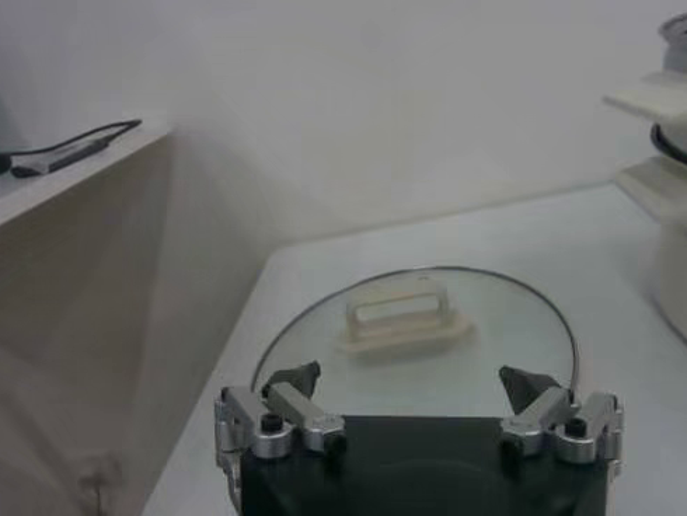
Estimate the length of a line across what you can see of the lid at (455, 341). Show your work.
Real size ≈ 27.5 cm
Edge pixels: (274, 341), (572, 341)
Size in pixels = 572 − 274 = 298 px
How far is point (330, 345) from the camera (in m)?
0.43
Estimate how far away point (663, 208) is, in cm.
27.5
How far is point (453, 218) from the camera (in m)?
0.63
